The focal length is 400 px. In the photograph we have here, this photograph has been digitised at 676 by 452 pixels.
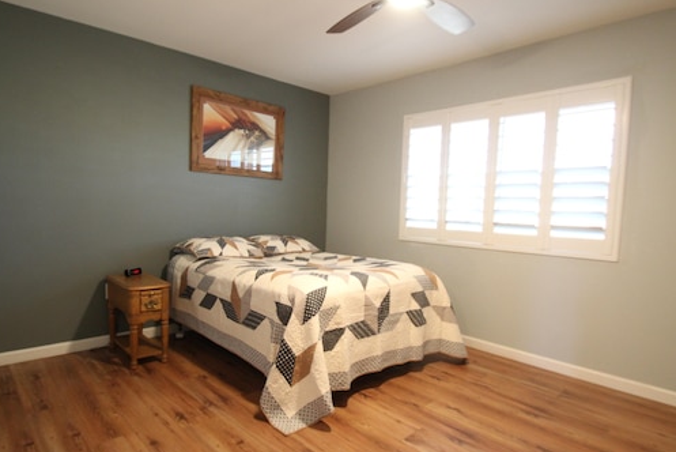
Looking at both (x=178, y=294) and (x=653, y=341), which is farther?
(x=178, y=294)

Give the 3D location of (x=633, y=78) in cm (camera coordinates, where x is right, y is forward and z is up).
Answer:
(186, 255, 93)

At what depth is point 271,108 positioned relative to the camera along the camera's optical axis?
3998 millimetres

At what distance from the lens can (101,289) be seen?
305 centimetres

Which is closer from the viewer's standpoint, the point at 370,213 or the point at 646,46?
the point at 646,46

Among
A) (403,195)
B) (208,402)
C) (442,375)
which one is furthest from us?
(403,195)

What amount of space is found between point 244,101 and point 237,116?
16 cm

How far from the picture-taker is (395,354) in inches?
101

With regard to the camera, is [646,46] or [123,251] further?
[123,251]

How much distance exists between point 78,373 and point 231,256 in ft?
4.22

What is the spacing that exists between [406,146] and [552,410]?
2.44 meters

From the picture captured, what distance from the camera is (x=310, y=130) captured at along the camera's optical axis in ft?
14.5

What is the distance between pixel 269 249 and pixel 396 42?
1978 mm

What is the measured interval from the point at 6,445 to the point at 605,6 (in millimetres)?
3908

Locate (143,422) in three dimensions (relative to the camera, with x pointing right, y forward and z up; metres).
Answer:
(-1.00, 2.02, -1.01)

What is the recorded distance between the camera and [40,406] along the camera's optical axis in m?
2.14

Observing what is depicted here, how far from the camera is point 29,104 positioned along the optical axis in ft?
8.95

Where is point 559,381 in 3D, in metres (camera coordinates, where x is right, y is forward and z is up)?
(1.51, 2.69, -1.07)

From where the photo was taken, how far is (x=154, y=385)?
2.44 m

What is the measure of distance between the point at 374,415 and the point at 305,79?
10.3 feet

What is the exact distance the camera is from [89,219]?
298 cm

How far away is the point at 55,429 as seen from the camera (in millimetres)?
1929

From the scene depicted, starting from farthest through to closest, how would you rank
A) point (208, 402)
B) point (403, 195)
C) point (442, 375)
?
point (403, 195)
point (442, 375)
point (208, 402)
